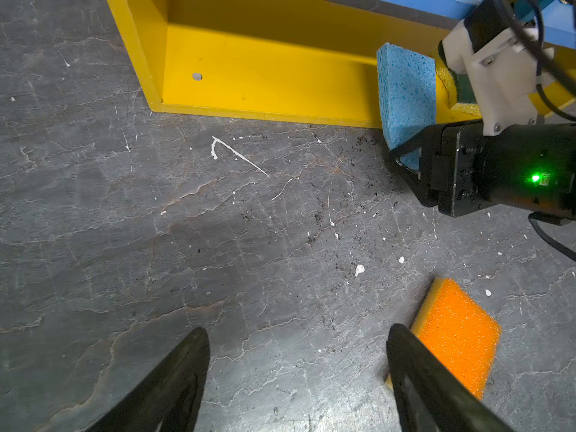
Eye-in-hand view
Query: Out of the spot at pixel [309, 257] and the spot at pixel [298, 42], which is closer in?
Result: the spot at pixel [309, 257]
Query: how far between the spot at pixel [500, 97] and the spot at pixel [279, 375]
(Unit: cm) A rough figure will do.
Result: 26cm
Query: Need the closer of the spot at pixel [329, 271] and the spot at pixel [279, 375] to the camera.
Result: the spot at pixel [279, 375]
Query: Looking at this photo, what's the depth of the spot at pixel [107, 256] in cm? A rough figure will do.
Result: 20cm
Query: For this image, determine the depth of the spot at pixel [500, 97]. (Unit: cm) A rough figure will do.
Result: 17cm
Query: What's the distance between the spot at pixel [309, 257] and the spot at pixel [298, 42] in cm? A rough figure will do.
Result: 26cm
Query: Compute the depth of the spot at pixel [57, 402] in camera coordinates. (Unit: cm) A rough figure will do.
Result: 17cm
